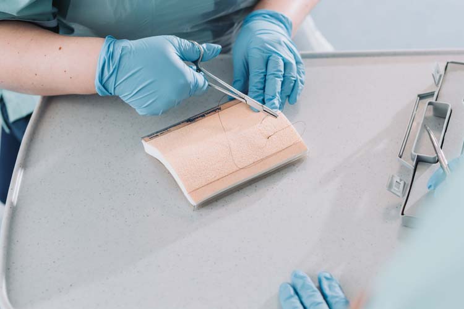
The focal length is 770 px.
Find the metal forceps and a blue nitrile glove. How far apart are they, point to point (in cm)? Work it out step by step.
Metal forceps: at (229, 88), depth ≈ 89.6 cm
Blue nitrile glove: at (151, 71), depth ≈ 86.9 cm
Offset in the image plane ≈ 8.7 cm
Depth offset = 89.6 − 86.9 = 2.7 cm
Distance = √(offset in the image plane² + depth offset²) = √(8.7² + 2.7²) = 9.1 cm
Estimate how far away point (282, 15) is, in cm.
101.2
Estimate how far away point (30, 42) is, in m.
0.888
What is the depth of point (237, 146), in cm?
85.9
